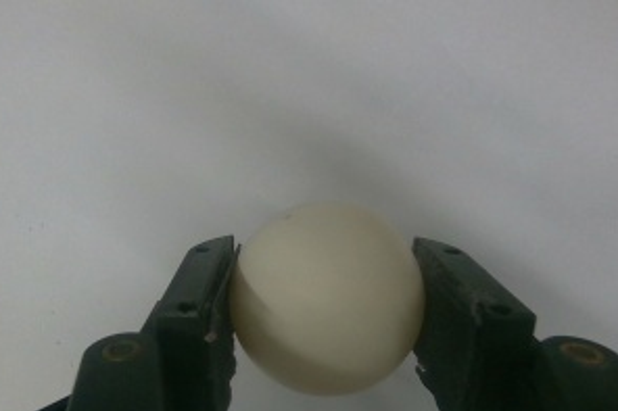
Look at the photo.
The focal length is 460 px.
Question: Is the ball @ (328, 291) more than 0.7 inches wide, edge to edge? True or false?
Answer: true

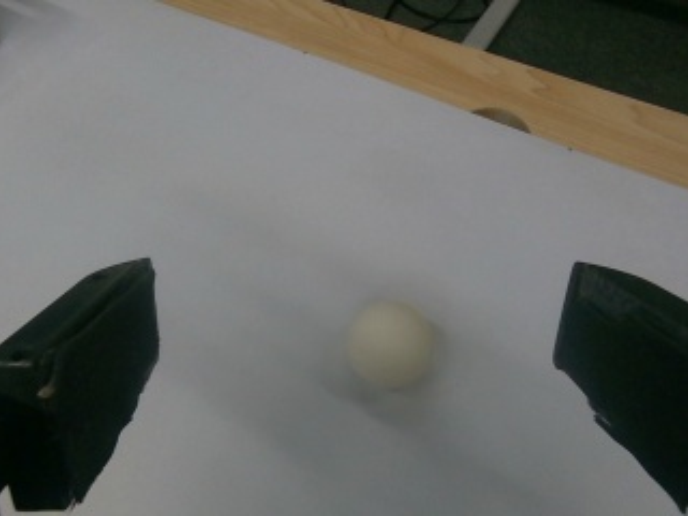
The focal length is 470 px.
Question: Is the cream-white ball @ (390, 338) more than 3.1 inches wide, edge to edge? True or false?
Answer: false

